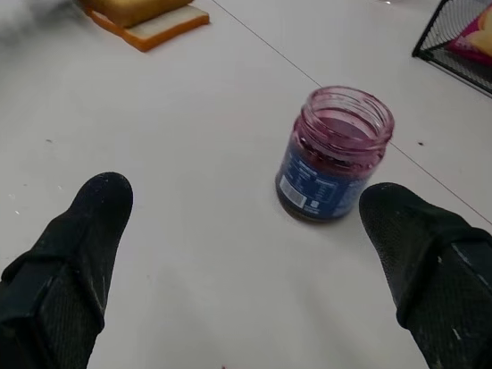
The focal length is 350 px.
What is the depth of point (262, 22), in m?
0.438
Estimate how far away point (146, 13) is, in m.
0.392
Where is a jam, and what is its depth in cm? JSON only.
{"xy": [333, 153], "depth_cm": 19.4}
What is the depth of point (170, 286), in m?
0.202
